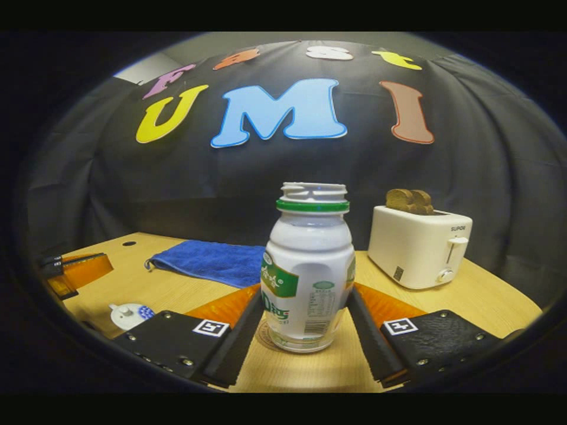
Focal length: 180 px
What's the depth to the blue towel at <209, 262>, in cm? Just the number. 31.1
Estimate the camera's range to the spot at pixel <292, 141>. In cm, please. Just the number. 39.0
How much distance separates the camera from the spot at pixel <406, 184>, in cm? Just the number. 35.2
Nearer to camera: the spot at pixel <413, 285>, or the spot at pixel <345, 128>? spot at pixel <413, 285>
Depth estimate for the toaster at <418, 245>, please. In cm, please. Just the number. 19.6
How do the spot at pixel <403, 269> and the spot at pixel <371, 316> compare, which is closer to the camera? spot at pixel <371, 316>
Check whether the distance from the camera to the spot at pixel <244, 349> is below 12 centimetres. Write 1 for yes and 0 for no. 1
